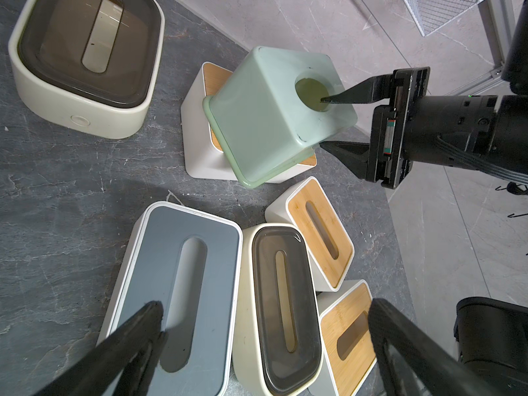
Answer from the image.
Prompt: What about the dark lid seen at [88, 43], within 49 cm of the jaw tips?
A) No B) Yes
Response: B) Yes

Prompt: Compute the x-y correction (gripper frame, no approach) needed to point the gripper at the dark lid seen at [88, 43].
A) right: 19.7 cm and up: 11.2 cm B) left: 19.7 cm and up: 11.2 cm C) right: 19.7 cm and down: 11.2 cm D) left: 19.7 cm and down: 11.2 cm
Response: B) left: 19.7 cm and up: 11.2 cm

